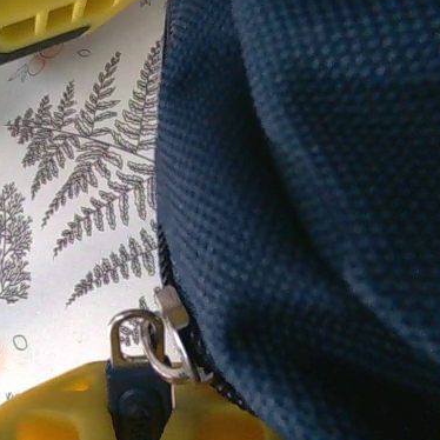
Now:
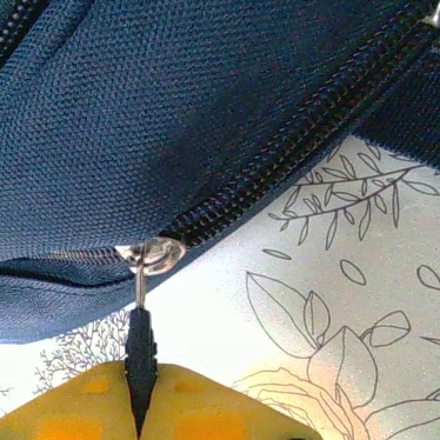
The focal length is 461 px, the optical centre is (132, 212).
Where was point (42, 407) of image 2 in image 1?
on the gripper
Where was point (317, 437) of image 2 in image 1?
on the gripper
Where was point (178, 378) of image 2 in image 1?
on the gripper
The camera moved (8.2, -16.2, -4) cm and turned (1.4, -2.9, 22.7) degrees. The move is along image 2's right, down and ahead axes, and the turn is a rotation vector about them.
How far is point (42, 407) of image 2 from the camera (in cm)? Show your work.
Match in image 1: it moves with the camera, so can't triangulate
Estimated depth ~ 7.3 cm
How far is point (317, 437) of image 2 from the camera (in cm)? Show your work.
Match in image 1: it moves with the camera, so can't triangulate
Estimated depth ~ 6.4 cm
